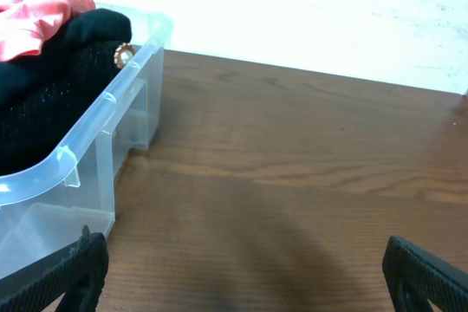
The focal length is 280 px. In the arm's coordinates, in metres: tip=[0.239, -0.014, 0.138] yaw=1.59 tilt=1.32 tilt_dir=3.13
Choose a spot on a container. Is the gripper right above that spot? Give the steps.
Container: at (30, 212)
Where the gripper would land: below the image
Offset right in the image ~ -0.121 m
Offset up in the image ~ 0.054 m
Image right, in the arm's axes = (cos(yaw), sin(yaw)) = (cos(1.59), sin(1.59)) = (-0.019, 1.000)
Image up, in the arm's axes = (-sin(yaw), cos(yaw)) = (-1.000, -0.019)
Move = offset right * image right + offset up * image up = -0.121 * (-0.019, 1.000) + 0.054 * (-1.000, -0.019) = (-0.052, -0.122) m
New position = tip + move = (0.239, -0.014) + (-0.052, -0.122) = (0.187, -0.136) m
Length of the move = sqrt((-0.052)**2 + (-0.122)**2) = 0.133 m
Lined up (within 0.02 m)? 0.133 >= 0.02, so no
